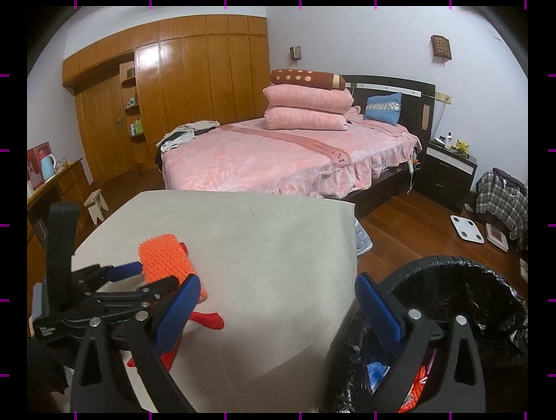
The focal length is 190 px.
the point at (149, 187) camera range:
195 cm
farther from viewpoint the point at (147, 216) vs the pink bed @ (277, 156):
The pink bed @ (277, 156)
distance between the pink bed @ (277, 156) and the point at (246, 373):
75 cm
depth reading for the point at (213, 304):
20 cm
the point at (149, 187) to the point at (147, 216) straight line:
207 cm
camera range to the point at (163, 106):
215 cm
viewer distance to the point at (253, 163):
72 cm
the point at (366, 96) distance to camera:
166 cm
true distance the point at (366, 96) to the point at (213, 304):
234 cm
